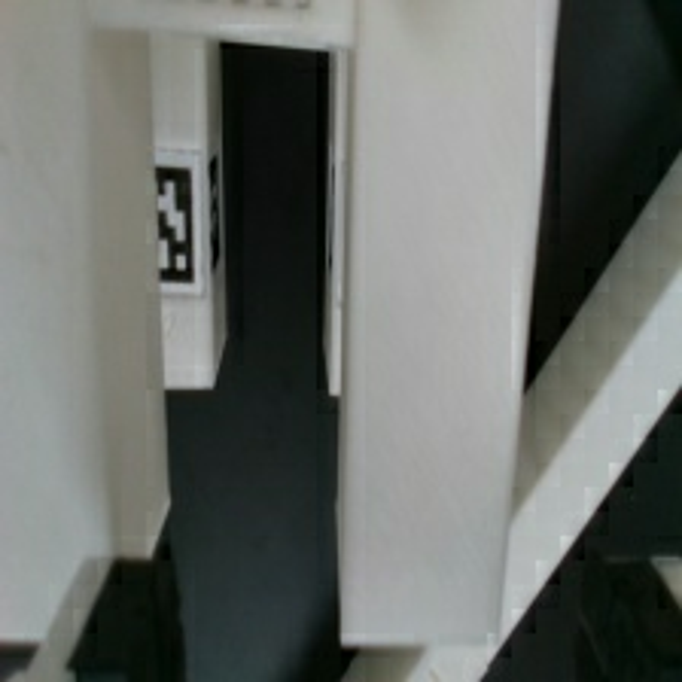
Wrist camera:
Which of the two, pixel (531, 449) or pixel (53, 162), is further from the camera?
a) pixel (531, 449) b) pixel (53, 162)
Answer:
a) pixel (531, 449)
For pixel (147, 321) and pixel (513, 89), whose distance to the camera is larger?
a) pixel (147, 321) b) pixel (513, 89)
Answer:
a) pixel (147, 321)
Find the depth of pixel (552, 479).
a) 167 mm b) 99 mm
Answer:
a) 167 mm
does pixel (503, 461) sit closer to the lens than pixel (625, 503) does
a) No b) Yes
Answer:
b) Yes
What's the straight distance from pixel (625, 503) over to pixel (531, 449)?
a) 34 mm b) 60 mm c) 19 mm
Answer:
b) 60 mm
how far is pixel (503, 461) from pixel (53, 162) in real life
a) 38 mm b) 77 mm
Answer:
b) 77 mm
